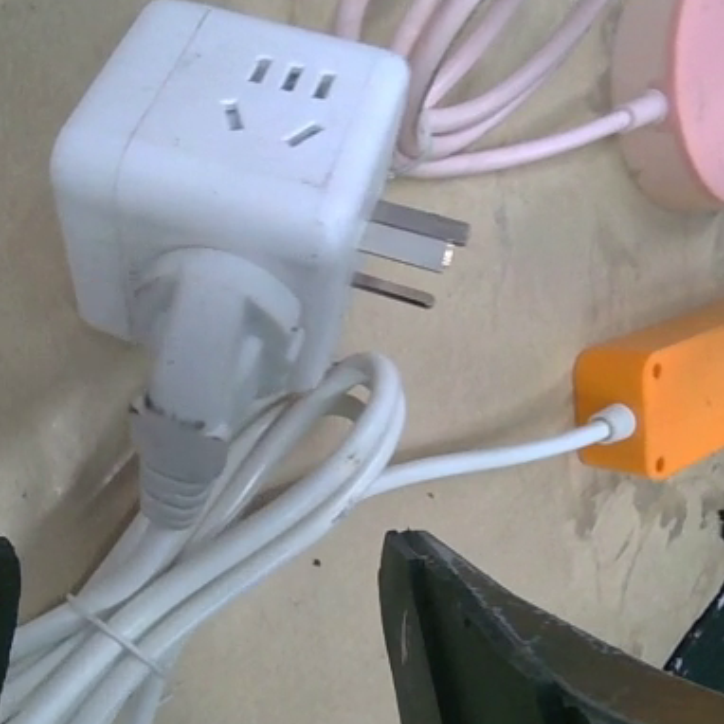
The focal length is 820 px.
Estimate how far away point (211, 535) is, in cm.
19.7
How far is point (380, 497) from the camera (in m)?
0.269
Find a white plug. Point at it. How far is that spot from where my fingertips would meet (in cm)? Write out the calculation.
Where the fingertips would meet: at (211, 544), depth ≈ 14.8 cm
White plug: at (222, 152), depth ≈ 14.4 cm
Forward = object depth − fingertip depth = 14.4 − 14.8 = -0.4 cm
Right of the fingertips ≈ 0.2 cm
Down from the fingertips ≈ -7.0 cm
Straight-line distance = √(forward² + right² + down²) = √((-0.4)² + 0.2² + (-7.0)²) = 7.0 cm
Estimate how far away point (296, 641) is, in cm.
25.6
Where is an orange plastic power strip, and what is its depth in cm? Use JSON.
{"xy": [707, 374], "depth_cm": 31.4}
